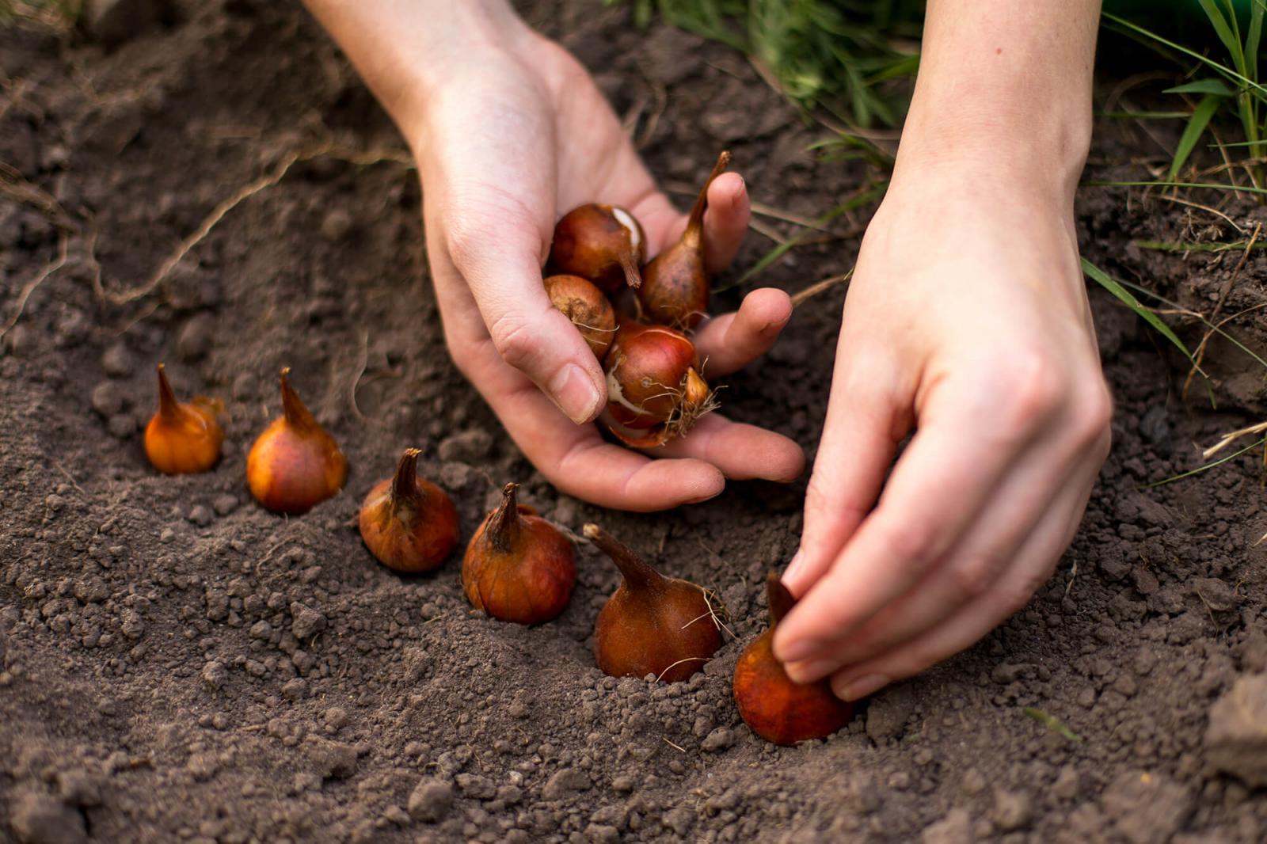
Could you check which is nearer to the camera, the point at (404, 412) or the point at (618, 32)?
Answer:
the point at (404, 412)
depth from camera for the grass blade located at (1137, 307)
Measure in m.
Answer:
0.420 m
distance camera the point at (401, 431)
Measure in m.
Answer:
0.475 m
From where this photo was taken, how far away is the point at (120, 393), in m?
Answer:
0.469 m
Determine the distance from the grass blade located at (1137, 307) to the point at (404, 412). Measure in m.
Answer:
0.238 m
